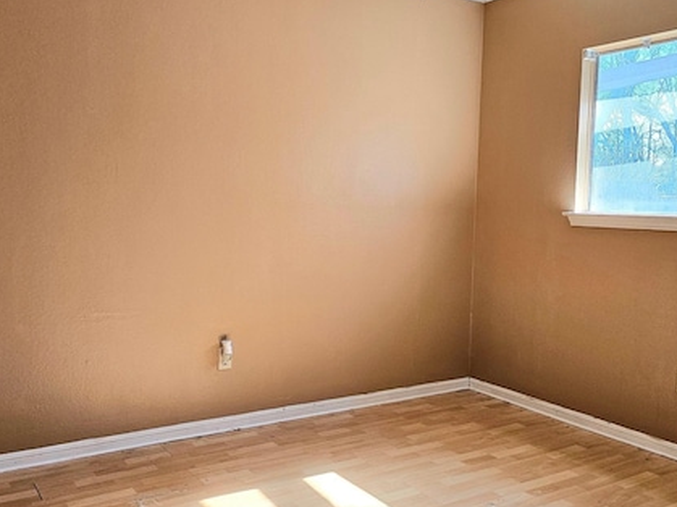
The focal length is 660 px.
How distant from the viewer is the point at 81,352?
2.86 meters

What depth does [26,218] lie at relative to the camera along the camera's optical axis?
107 inches

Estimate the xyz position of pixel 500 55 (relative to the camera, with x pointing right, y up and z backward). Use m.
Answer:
(0.97, 1.19, -3.89)

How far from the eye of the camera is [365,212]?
3.62 m

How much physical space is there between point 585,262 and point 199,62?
7.17 ft

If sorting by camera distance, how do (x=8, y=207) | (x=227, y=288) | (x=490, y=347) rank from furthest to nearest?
(x=490, y=347)
(x=227, y=288)
(x=8, y=207)

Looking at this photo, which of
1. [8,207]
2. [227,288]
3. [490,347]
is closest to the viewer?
[8,207]

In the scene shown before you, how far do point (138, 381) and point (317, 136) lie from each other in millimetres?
1497

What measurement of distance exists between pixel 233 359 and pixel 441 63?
2.08m

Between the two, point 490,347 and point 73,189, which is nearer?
point 73,189

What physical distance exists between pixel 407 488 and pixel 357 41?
2.27 metres

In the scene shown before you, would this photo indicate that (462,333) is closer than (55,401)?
No

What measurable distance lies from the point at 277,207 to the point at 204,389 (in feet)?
3.15

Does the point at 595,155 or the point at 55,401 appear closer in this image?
the point at 55,401

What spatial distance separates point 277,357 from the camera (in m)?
3.39

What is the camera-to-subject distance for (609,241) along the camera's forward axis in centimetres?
329

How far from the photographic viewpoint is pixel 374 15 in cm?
356

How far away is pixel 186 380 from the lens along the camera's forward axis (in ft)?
10.3

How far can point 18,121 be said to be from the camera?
8.73 feet

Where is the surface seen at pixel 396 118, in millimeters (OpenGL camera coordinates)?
(332, 766, -3698)

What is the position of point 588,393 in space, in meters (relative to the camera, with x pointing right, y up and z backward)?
(1.31, -0.73, -3.40)

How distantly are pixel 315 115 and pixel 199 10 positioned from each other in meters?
0.77

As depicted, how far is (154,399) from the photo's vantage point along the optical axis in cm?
306
